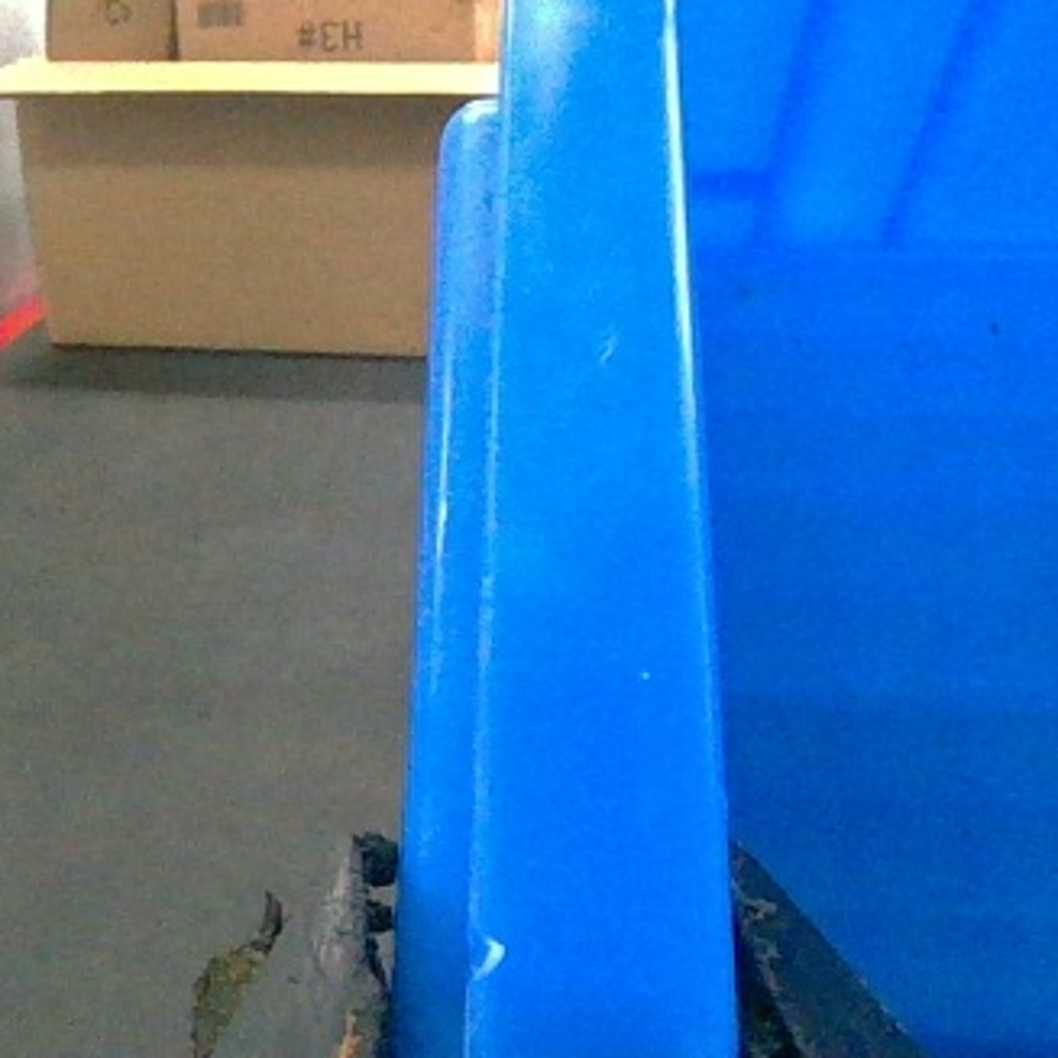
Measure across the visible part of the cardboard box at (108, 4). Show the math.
Actual span ≈ 11.2 cm
Edges: (46, 2), (172, 7)
Apparent span = sqrt((172 - 46)^2 + (7 - 2)^2) = 126 px
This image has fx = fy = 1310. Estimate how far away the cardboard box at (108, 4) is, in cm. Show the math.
Depth = focal length * actual span / apparent span = 1310 * 11.2 / 126 = 116.4 cm
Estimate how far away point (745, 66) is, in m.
0.246
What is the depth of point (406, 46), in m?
1.069
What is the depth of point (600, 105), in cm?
10.8
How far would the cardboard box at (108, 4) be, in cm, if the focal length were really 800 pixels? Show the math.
Depth = focal length * actual span / apparent span = 800 * 11.2 / 126 = 71.1 cm
